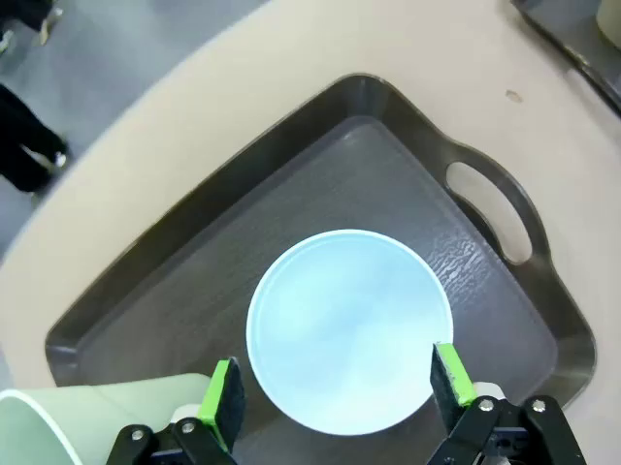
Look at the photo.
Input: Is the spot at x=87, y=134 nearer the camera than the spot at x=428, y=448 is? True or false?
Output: false
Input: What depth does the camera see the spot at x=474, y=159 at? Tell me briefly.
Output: 21 centimetres.
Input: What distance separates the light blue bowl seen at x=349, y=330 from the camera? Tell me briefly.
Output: About 19 centimetres from the camera.
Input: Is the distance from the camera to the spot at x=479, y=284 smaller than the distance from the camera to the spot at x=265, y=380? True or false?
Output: false
